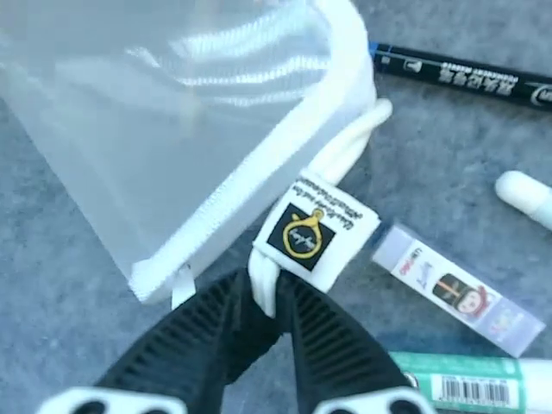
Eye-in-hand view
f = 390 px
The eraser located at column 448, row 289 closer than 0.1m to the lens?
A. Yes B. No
B.
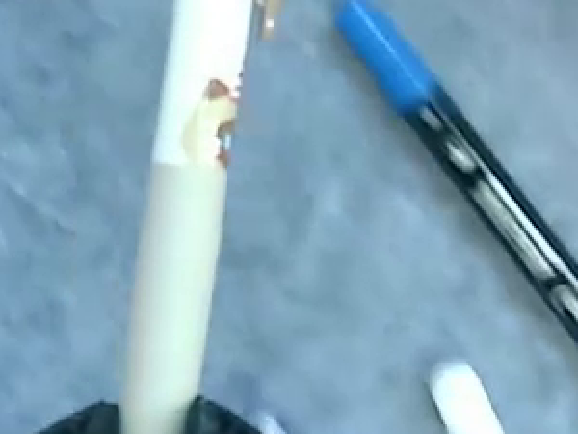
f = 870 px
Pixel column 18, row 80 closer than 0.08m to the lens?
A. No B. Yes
A.
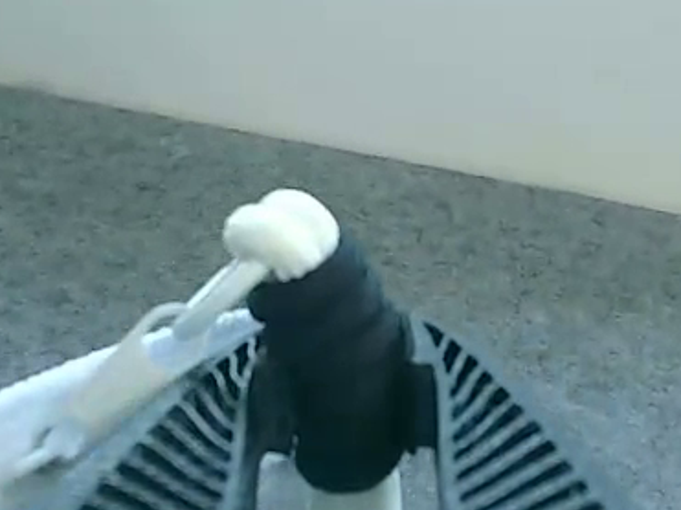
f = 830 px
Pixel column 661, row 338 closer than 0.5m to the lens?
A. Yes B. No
A.
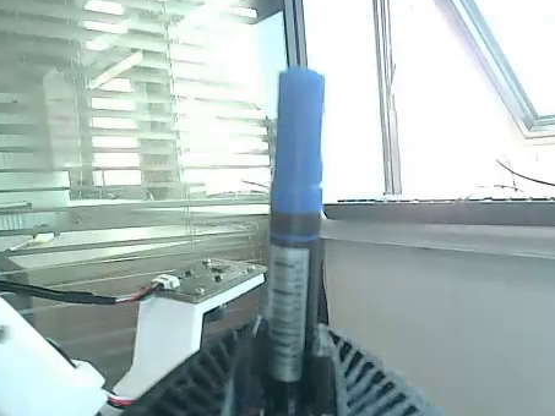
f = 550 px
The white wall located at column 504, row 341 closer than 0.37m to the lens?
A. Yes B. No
B.
